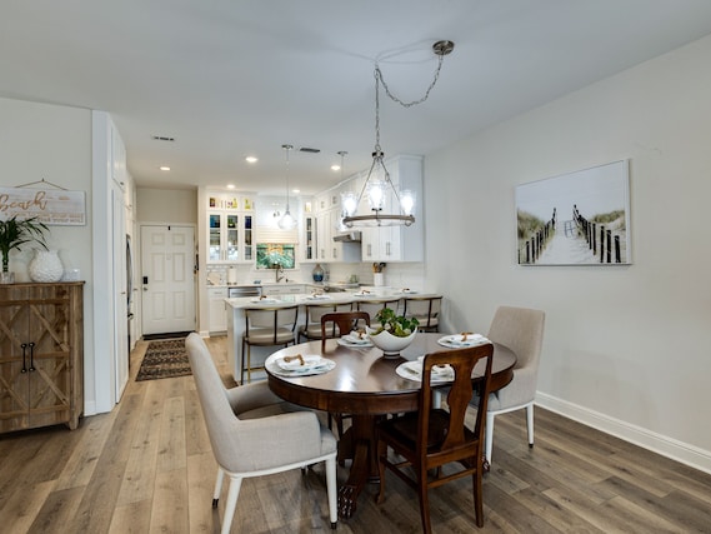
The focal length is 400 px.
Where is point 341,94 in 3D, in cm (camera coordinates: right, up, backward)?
(-11, 139, -325)

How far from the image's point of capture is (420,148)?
190 inches

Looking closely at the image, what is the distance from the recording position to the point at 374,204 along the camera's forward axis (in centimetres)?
315

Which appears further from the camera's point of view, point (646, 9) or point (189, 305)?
point (189, 305)

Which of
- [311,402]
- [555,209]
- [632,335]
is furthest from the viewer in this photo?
[555,209]

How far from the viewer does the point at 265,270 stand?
7.89 meters

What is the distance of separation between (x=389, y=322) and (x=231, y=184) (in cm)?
532

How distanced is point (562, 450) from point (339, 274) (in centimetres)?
554

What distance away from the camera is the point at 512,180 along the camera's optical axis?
383 cm

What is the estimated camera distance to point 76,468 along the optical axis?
2692mm

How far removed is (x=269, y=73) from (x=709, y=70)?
2837 millimetres

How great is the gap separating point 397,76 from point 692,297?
8.11 ft

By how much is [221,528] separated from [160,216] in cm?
644

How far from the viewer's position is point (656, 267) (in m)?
2.68

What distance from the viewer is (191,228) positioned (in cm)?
758

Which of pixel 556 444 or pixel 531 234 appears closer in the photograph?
pixel 556 444

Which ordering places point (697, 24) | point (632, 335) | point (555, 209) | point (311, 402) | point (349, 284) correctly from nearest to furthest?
point (311, 402) → point (697, 24) → point (632, 335) → point (555, 209) → point (349, 284)

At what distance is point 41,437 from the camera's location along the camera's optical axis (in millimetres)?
3203

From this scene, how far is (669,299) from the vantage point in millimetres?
2621

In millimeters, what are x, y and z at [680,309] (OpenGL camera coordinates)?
(2129, -278, -2563)

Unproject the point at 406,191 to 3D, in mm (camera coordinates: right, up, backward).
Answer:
(445, 645, -3453)

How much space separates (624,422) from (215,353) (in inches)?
199

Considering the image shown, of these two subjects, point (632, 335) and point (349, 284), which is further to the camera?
point (349, 284)
